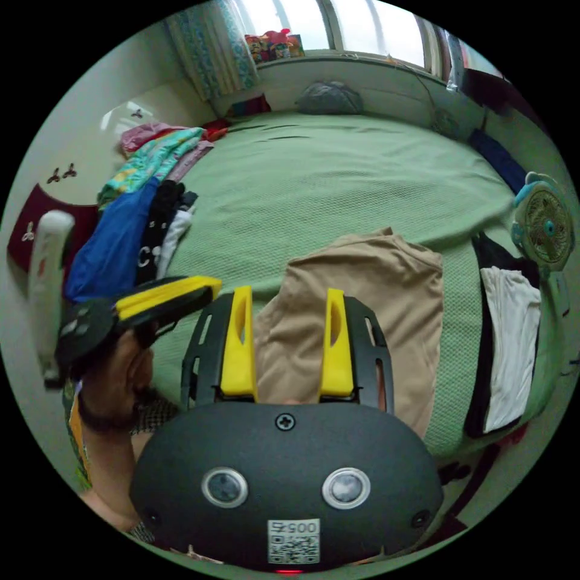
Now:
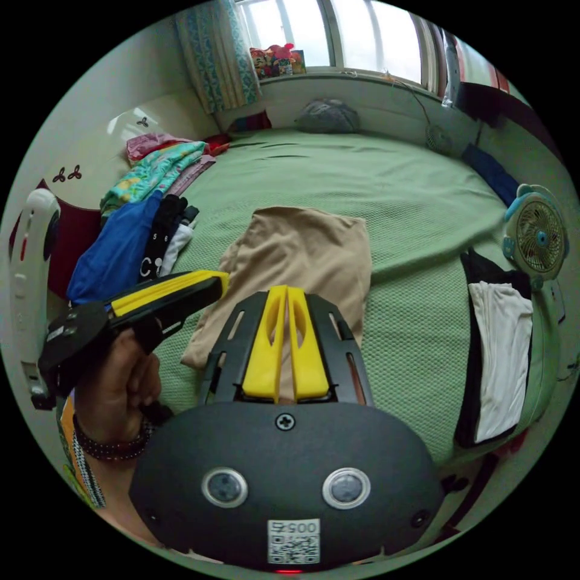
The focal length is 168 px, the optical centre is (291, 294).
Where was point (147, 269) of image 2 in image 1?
[146, 259]
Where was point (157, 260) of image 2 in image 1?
[156, 249]
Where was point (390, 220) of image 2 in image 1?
[399, 201]
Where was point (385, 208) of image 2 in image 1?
[394, 188]
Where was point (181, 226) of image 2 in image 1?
[180, 212]
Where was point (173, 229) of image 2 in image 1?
[171, 215]
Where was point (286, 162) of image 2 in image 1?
[287, 143]
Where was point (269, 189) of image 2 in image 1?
[271, 170]
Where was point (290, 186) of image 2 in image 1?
[293, 166]
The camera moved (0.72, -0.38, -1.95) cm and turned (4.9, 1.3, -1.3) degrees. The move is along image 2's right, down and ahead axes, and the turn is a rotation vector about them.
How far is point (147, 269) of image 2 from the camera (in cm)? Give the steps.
In image 1: (146, 259)
Lens distortion: too large to triangulate
Depth ~ 33.9 cm
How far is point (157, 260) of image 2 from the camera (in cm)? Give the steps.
In image 1: (156, 249)
Lens distortion: too large to triangulate
Depth ~ 35.4 cm
